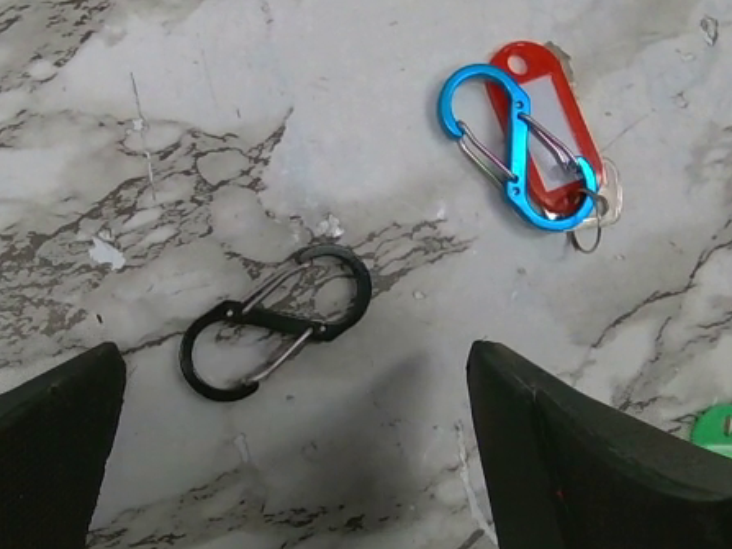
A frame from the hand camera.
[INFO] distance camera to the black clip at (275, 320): 6 inches
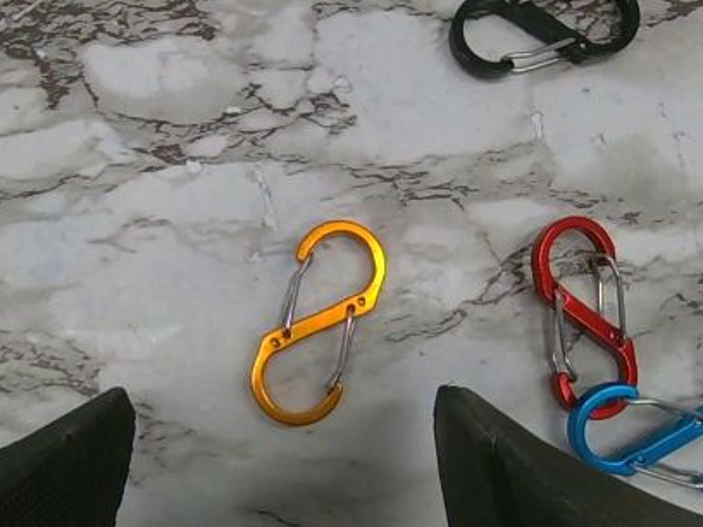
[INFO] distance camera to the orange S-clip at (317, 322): 6 inches
